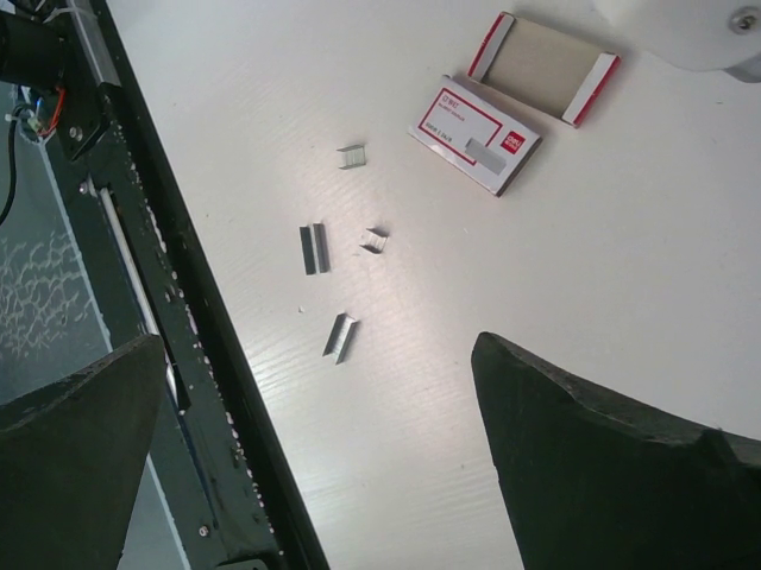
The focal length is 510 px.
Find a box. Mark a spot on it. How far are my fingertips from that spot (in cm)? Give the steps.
Where the fingertips would meet: at (318, 344), depth ≈ 14.9 cm
Box: at (485, 143), depth ≈ 28.4 cm
Ahead = object depth - fingertip depth = 28.4 - 14.9 = 13.5 cm
Right of the fingertips ≈ 9.2 cm
Down from the fingertips ≈ -9.6 cm
Straight-line distance = √(ahead² + right² + down²) = √(13.5² + 9.2² + (-9.6)²) = 18.9 cm
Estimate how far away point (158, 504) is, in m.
0.490
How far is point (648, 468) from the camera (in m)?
0.070
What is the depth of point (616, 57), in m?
0.248
